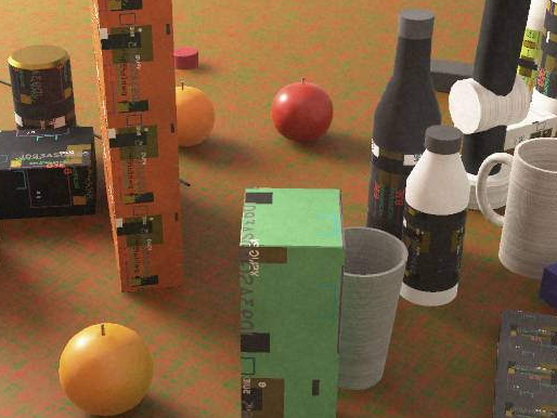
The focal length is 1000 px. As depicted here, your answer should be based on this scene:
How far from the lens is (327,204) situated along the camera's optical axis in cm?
65.5

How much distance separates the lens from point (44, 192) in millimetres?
997

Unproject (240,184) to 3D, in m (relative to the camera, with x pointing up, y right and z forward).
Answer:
(0.026, -0.042, 1.078)

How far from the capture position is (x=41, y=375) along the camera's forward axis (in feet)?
2.607

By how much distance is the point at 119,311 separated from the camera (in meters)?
0.872

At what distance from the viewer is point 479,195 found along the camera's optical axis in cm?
96.5

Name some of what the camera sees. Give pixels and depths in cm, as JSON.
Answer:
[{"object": "box", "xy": [25, 168], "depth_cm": 98.2}, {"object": "cup", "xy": [368, 303], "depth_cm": 73.6}]

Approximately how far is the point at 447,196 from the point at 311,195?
0.205 m

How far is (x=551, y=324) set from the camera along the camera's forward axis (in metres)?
0.842

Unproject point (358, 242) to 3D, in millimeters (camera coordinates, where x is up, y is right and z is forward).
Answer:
(-26, 62, 784)

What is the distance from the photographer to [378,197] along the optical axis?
927mm

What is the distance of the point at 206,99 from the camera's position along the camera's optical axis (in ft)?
3.725

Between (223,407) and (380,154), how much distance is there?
281 mm

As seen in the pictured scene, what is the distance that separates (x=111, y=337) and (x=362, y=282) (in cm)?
18.9
